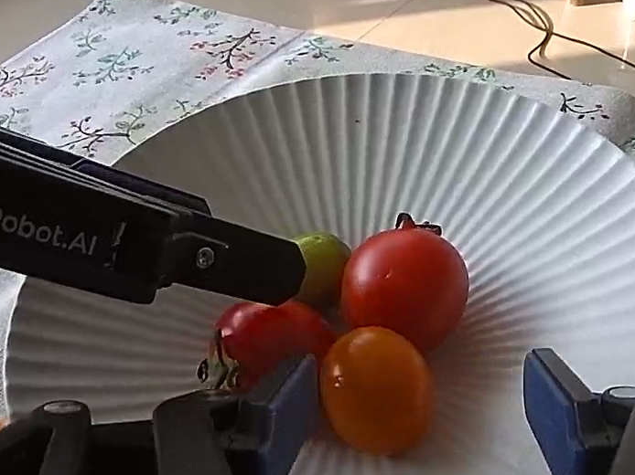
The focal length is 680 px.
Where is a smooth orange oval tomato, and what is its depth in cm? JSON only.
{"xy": [376, 386], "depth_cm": 17.3}
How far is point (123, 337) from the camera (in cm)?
19.8
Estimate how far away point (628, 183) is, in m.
0.219
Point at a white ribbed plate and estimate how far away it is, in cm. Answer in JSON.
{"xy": [579, 259], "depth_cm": 21.3}
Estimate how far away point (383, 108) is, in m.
0.265
